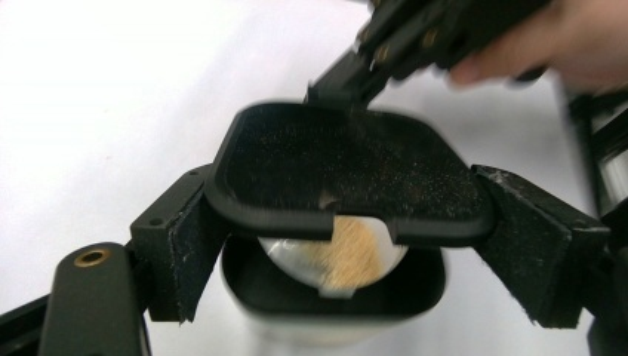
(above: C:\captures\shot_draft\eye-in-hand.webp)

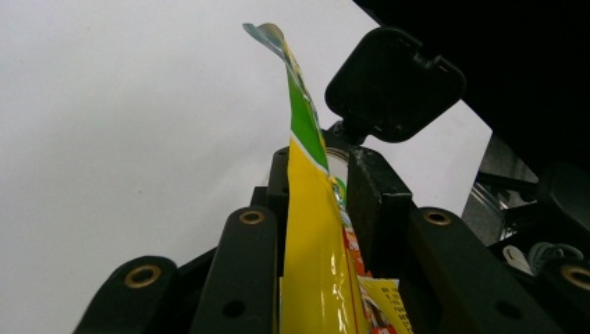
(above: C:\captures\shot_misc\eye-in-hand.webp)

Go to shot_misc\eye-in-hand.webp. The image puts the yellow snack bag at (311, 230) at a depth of 8.6 cm.
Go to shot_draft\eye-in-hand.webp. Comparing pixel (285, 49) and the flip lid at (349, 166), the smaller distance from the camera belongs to the flip lid at (349, 166).
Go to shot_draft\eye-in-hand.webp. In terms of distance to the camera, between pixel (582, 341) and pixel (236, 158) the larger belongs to pixel (582, 341).
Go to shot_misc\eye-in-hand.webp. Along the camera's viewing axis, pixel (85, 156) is 23.4 cm out.
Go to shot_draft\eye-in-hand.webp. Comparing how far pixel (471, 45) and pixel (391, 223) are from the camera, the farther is pixel (471, 45).
